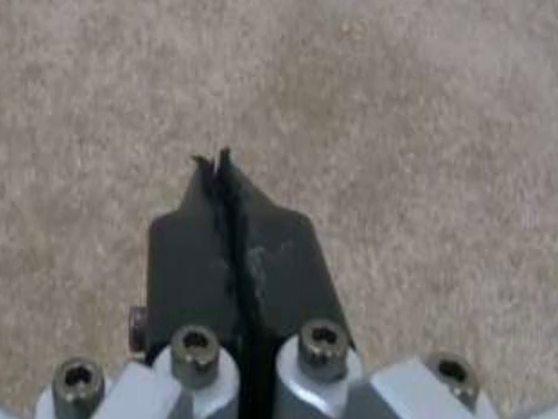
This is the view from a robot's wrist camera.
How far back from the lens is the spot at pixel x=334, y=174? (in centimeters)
42.0 centimeters
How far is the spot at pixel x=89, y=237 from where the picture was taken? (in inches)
12.7 inches
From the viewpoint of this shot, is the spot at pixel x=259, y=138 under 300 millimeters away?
nope
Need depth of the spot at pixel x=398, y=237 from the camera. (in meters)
0.411 meters
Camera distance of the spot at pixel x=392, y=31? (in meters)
0.536 meters
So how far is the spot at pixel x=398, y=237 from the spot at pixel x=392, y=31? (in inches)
7.2 inches
